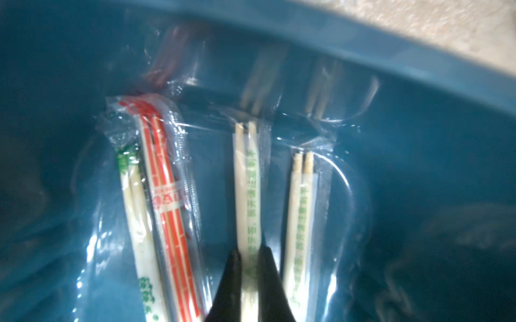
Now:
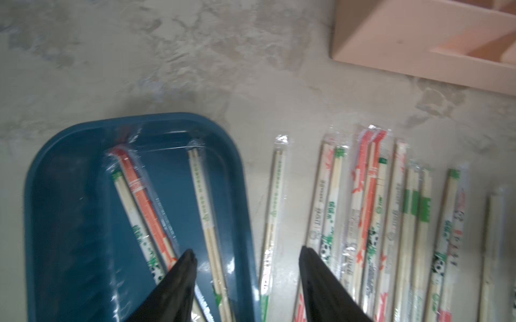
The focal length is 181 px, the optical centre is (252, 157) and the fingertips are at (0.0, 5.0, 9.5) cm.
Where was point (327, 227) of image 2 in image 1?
out of view
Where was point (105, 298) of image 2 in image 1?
out of view
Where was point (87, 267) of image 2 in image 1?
out of view
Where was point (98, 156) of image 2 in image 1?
[91, 104]
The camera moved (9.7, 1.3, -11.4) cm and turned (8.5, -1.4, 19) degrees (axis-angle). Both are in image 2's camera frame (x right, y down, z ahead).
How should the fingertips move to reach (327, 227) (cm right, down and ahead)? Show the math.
In image 1: out of view, so can't triangulate
Estimated depth ~ 20.8 cm
Right of the camera ~ 8.6 cm
Down from the camera ~ 7.6 cm
Offset = (right, down, depth) - fingertips = (8.6, 7.6, 20.8) - (0.0, 5.0, 9.5) = (8.6, 2.6, 11.3) cm
Between the fingers? no
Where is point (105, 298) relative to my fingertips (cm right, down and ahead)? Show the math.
In image 1: out of view, so can't triangulate
Estimated depth ~ 18.2 cm
Right of the camera ~ -14.8 cm
Down from the camera ~ 13.4 cm
Offset = (right, down, depth) - fingertips = (-14.8, 13.4, 18.2) - (0.0, 5.0, 9.5) = (-14.8, 8.4, 8.7) cm
Between the fingers? no
